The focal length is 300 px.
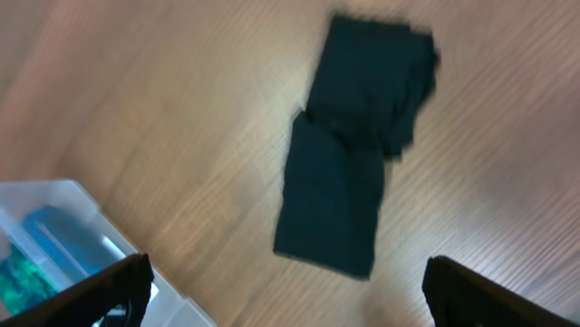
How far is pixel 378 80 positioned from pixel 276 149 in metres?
0.153

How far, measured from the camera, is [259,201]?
1.327 feet

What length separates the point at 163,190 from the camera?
44.0cm

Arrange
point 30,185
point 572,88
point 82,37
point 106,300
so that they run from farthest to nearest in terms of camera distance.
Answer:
point 82,37, point 30,185, point 572,88, point 106,300

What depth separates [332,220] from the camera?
367 mm

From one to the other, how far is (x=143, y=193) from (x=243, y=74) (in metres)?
0.238

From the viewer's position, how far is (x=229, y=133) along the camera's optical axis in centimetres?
40.6

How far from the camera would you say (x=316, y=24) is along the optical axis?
36.5 centimetres

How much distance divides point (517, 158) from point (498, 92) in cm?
7.7

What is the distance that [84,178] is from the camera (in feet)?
1.557

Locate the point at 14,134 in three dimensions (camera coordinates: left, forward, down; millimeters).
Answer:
(472, 503, -47)

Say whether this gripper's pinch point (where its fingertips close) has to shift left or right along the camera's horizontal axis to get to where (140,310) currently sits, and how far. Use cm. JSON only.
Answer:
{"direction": "left", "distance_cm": 4.4}

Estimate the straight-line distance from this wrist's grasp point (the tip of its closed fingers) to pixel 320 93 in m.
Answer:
0.285

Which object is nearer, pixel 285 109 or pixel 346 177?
pixel 346 177

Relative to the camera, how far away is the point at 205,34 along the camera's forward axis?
402 millimetres

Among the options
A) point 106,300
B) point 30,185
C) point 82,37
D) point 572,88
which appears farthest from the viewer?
point 82,37

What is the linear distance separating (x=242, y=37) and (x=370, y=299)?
381 millimetres

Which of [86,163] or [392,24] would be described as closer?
[392,24]

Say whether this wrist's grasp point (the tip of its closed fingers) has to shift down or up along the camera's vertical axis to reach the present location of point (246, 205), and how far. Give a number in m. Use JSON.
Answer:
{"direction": "down", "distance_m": 0.026}

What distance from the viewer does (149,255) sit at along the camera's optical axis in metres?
0.457

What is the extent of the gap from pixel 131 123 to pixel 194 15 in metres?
0.184

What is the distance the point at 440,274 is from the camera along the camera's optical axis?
8.5 centimetres

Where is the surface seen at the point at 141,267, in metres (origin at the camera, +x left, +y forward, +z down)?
(0.044, 0.089, 0.032)

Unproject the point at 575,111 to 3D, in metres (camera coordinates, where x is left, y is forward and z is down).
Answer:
(-0.305, 0.309, -0.054)

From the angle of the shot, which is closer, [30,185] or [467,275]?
[467,275]

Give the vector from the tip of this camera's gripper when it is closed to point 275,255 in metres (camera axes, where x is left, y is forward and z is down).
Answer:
(0.017, 0.311, 0.094)

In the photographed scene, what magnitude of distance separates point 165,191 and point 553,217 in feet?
1.613
